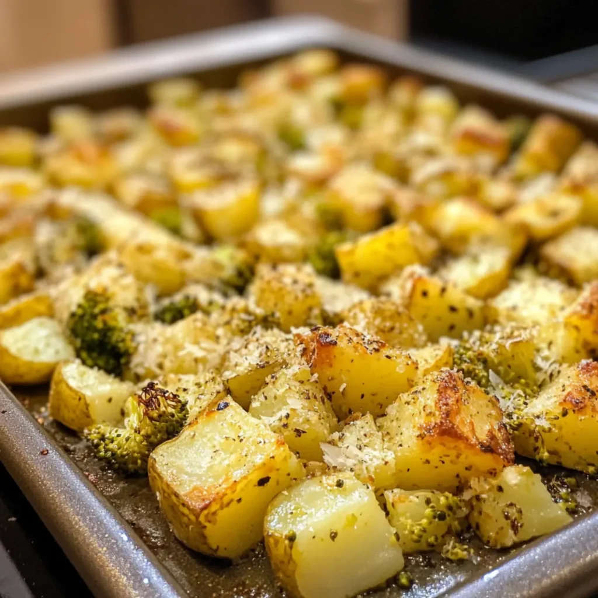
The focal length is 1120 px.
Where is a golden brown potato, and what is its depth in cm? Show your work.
Pixel: (221, 478)
Edges: (191, 548), (249, 415)
Size in pixels = √((249 - 191)² + (548 - 415)²) = 145 px
Actual size ≈ 3.2 cm
Depth = focal length × actual size / size in pixels = 1120 × 3.2 / 145 = 24.7 cm
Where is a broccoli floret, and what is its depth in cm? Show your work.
Pixel: (140, 430)
Edges: (101, 459), (178, 396)
Size in pixels = √((178 - 101)² + (459 - 396)²) = 99 px
Actual size ≈ 2.4 cm
Depth = focal length × actual size / size in pixels = 1120 × 2.4 / 99 = 27.2 cm
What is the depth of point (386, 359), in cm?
27.0
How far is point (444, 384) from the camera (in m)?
0.26
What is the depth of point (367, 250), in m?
0.33
